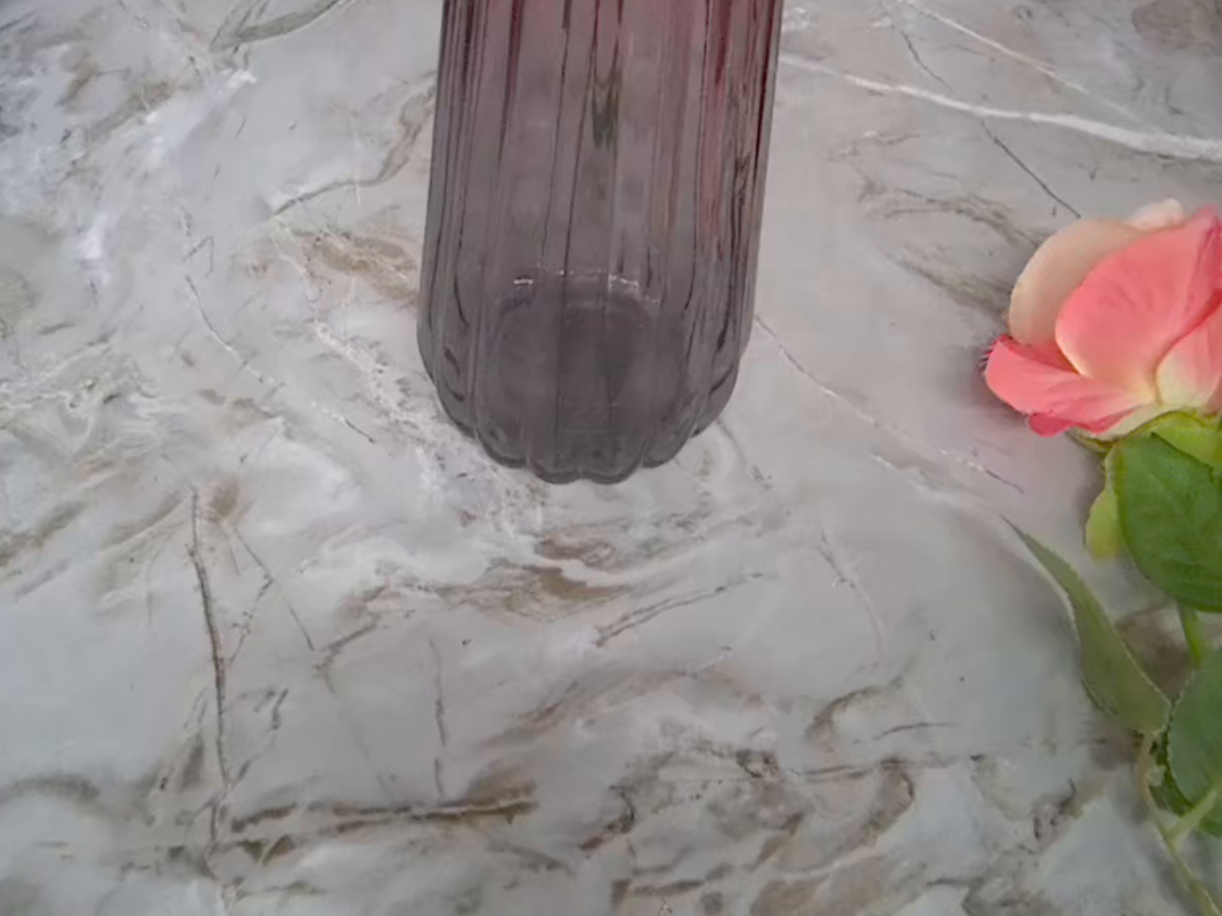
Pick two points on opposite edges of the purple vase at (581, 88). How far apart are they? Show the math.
Actual size ~ 7.7 cm
Opposite edges: (440, 77), (769, 104)
Size in pixels = sqrt((769 - 440)**2 + (104 - 77)**2) = 330 px
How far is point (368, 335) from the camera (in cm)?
31.2
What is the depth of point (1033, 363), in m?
0.272
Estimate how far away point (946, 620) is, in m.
0.259
